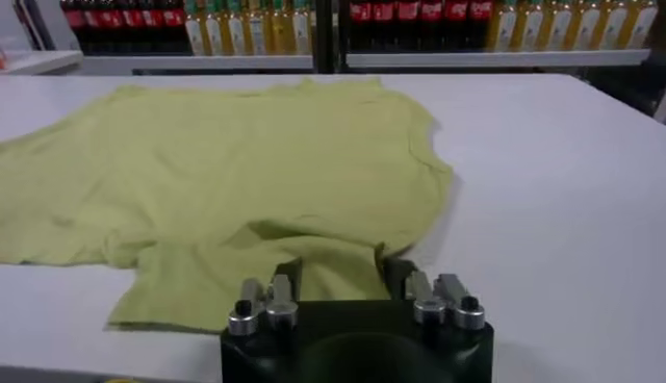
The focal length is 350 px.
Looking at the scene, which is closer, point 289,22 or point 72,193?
point 72,193

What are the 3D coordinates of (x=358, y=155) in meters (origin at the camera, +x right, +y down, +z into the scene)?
(0.024, -0.044, 0.384)

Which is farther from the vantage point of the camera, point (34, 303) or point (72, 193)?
point (72, 193)

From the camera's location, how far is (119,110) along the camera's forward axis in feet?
1.720

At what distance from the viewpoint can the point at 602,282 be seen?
0.757ft

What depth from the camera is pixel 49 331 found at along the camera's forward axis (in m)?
0.211

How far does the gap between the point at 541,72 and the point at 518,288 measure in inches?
50.03

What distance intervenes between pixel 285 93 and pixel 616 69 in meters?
1.242

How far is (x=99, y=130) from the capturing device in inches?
18.40

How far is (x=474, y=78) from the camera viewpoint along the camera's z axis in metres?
0.618

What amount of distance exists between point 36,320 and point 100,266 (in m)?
0.048

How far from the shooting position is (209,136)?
0.440 meters

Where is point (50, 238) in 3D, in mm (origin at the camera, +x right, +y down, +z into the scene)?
(-234, 35, 280)

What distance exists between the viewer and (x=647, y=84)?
3.427 feet

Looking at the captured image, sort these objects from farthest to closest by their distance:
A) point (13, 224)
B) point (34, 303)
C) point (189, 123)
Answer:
1. point (189, 123)
2. point (13, 224)
3. point (34, 303)

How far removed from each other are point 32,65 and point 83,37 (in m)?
0.437

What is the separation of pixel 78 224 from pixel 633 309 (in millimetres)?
417

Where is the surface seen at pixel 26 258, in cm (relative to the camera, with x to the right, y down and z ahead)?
(-23.9, 4.8, 26.3)

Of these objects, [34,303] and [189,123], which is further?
[189,123]

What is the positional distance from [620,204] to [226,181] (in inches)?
14.39

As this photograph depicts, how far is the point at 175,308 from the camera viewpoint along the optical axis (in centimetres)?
21.8

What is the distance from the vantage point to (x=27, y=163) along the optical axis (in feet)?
1.268

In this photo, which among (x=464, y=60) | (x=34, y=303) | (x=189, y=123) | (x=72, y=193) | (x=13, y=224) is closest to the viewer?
(x=34, y=303)
